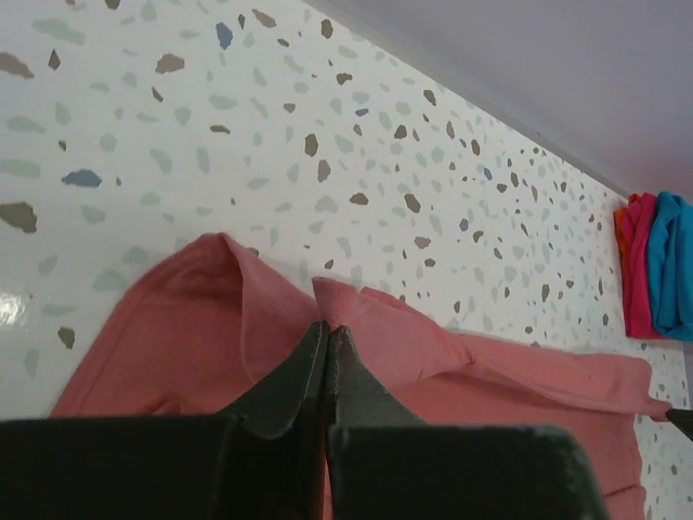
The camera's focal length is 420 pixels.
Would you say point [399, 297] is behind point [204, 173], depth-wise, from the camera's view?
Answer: Yes.
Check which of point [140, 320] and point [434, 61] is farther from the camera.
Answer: Point [434, 61].
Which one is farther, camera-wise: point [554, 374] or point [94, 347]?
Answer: Point [554, 374].
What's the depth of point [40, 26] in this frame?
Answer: 0.251 meters.
